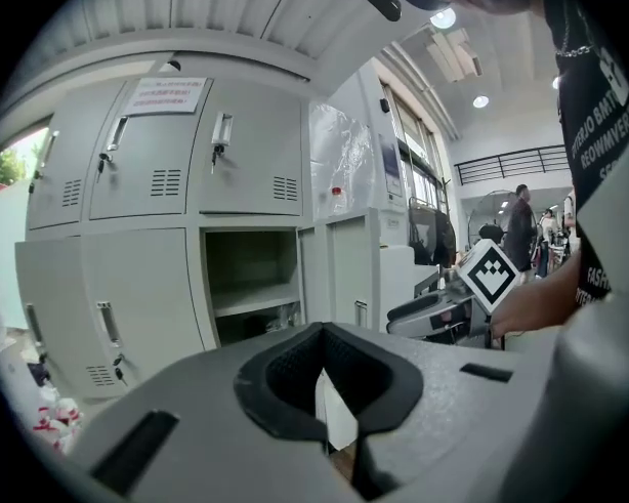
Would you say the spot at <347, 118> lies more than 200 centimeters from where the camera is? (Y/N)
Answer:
N
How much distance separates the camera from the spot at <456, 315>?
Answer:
14.7 centimeters
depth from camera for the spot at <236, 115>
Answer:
30.6 centimeters
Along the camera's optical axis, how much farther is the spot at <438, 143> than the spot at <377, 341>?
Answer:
329.4 centimeters
